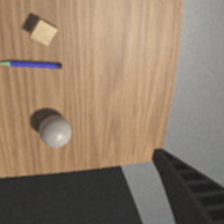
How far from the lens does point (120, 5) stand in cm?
43.1

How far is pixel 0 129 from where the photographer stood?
1.596 feet

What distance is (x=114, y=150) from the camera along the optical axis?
0.585 m

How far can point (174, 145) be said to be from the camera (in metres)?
1.768

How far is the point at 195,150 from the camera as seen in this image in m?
1.849

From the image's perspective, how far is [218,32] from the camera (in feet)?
4.703

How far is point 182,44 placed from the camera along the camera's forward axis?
1408mm

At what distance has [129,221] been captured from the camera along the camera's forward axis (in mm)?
791
